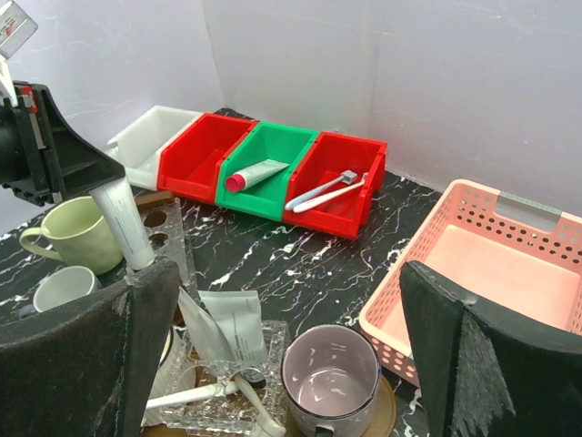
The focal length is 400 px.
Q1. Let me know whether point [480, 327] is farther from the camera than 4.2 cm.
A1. Yes

